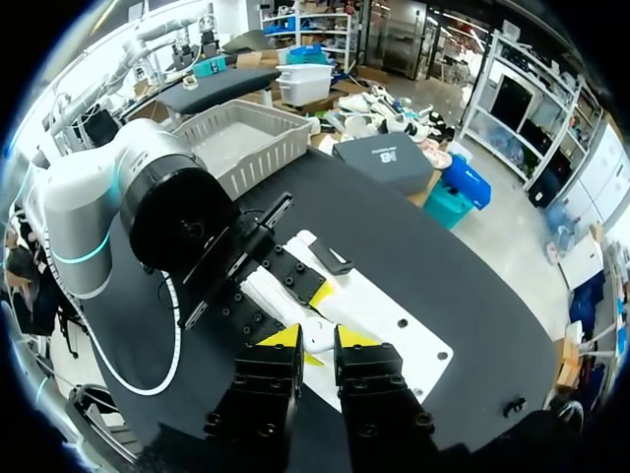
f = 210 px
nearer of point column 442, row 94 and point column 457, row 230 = point column 457, row 230
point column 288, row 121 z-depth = 0.41 m
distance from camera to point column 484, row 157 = 1.89 m
